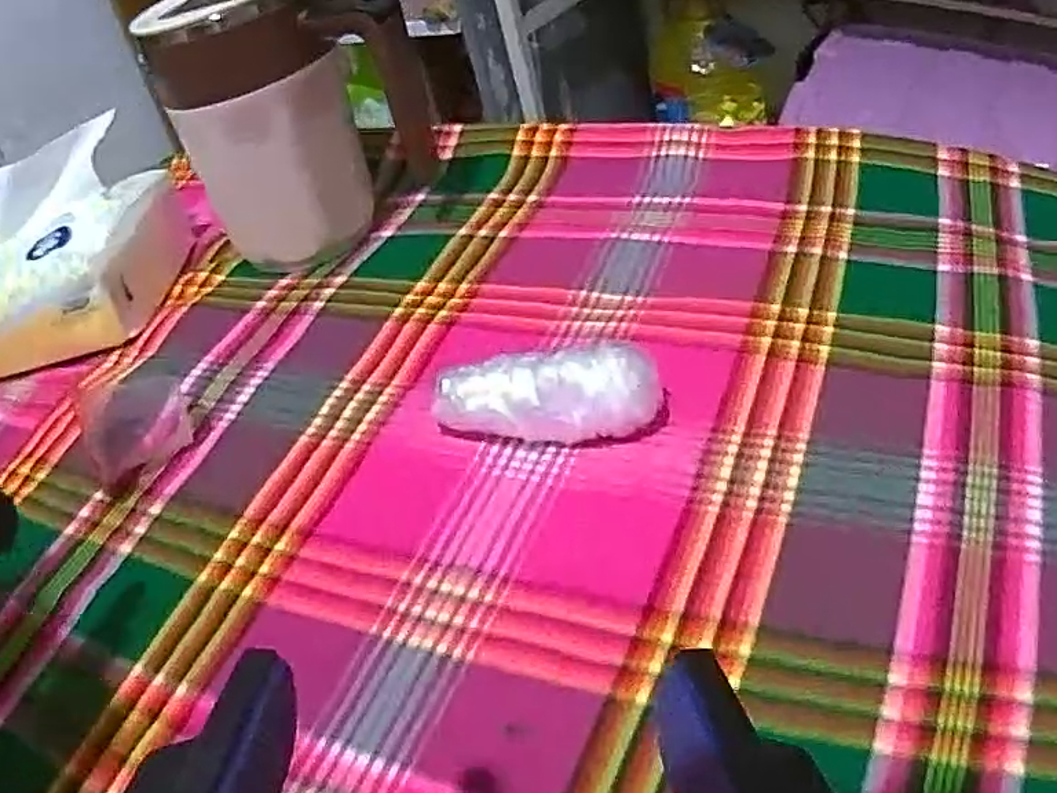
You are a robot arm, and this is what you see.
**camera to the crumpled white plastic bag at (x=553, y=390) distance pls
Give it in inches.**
about 10.2in

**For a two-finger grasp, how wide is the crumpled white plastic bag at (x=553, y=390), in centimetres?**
about 3.0cm

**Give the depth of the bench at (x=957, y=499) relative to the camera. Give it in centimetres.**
about 21.6cm

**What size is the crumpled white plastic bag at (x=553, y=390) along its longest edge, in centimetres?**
about 7.6cm

